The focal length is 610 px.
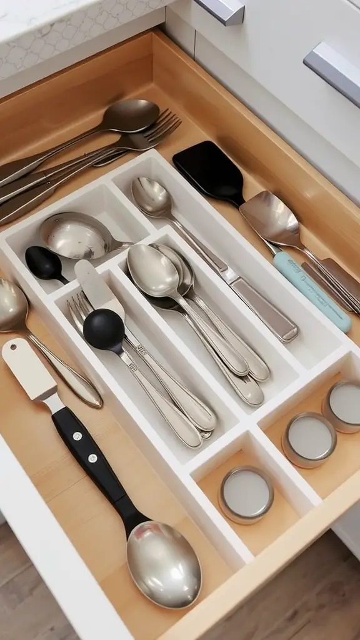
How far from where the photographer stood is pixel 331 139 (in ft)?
2.20

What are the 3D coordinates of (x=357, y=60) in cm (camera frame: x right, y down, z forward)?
(17, -24, 58)

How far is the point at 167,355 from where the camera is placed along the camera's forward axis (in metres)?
0.72

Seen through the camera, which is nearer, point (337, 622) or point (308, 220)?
point (308, 220)

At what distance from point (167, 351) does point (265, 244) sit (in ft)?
0.64

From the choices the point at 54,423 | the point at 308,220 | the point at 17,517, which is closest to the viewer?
the point at 17,517

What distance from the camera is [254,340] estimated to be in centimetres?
72

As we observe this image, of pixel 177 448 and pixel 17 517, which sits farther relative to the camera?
pixel 177 448

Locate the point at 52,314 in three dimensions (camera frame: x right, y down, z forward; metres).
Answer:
(-0.15, -0.01, 0.70)

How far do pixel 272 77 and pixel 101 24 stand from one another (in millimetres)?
202

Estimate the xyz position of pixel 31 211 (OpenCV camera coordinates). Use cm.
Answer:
(-19, -14, 79)

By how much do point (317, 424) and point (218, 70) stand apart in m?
0.48

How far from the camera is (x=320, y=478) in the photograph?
2.14 ft

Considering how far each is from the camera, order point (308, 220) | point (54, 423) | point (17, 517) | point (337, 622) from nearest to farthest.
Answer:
point (17, 517) < point (54, 423) < point (308, 220) < point (337, 622)

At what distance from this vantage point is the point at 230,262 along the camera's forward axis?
0.79 meters

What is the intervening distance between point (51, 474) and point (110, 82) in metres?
0.53

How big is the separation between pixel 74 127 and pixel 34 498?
54 cm

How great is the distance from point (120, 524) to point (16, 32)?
512mm

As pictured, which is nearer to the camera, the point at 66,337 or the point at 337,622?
the point at 66,337

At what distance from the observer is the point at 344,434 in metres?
0.68

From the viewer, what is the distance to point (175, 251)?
76 cm

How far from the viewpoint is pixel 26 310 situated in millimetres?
726

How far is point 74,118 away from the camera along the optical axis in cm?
86
